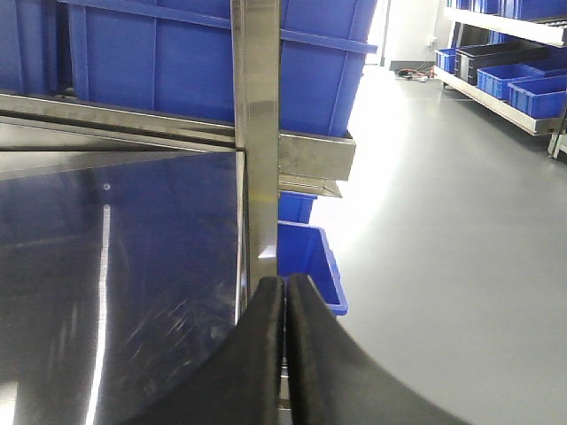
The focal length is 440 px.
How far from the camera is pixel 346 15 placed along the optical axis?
676 mm

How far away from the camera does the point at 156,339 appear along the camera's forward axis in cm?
30.5

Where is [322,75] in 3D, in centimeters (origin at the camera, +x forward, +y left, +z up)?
(71.5, -6.3, 20.0)

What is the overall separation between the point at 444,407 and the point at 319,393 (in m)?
1.301

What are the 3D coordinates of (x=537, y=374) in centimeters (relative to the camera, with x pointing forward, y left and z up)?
(128.9, -73.7, -51.1)

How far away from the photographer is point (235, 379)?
0.071 meters

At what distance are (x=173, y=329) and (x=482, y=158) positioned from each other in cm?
286.3

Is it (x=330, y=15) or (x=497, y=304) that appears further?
(x=497, y=304)

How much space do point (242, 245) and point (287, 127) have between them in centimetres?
36.1

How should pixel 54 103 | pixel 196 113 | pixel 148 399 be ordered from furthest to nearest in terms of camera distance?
pixel 196 113, pixel 54 103, pixel 148 399

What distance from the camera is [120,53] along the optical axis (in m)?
0.678

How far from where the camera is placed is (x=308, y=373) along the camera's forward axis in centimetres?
7.3

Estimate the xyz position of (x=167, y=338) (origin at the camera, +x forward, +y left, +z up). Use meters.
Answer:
(0.306, 0.080, -0.097)

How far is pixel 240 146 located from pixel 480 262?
146.1 centimetres

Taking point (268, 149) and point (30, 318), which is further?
point (268, 149)

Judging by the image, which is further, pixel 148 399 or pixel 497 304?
pixel 497 304

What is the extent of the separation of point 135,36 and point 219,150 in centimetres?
21.1

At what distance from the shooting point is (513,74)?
11.074ft

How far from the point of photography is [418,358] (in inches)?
52.50

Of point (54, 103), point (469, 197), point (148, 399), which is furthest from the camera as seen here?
point (469, 197)

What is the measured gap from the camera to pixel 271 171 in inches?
26.40

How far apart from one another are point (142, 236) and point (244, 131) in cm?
26.9

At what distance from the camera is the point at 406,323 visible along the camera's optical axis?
146.9cm
